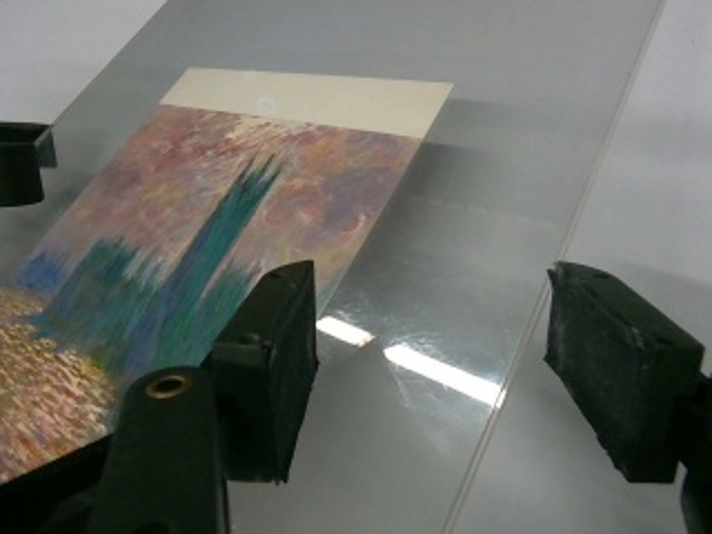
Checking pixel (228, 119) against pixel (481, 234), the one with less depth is pixel (481, 234).
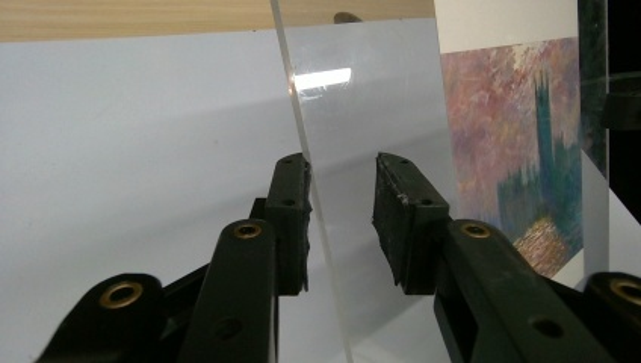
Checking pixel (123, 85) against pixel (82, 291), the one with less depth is pixel (82, 291).
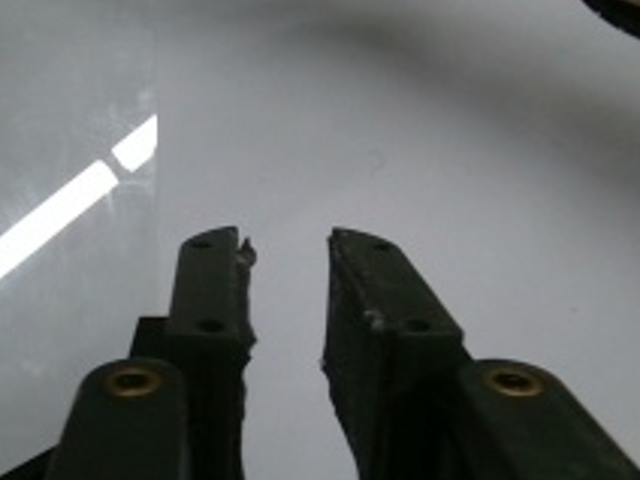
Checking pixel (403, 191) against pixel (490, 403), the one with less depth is pixel (490, 403).
